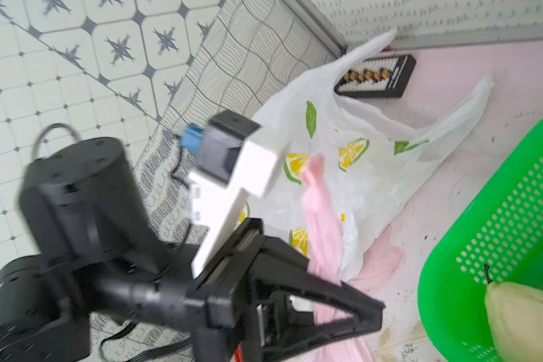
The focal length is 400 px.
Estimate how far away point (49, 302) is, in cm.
26.1
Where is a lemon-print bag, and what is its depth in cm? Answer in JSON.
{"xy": [384, 155], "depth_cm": 54.8}
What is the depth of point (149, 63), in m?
0.666
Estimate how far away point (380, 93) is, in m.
0.663
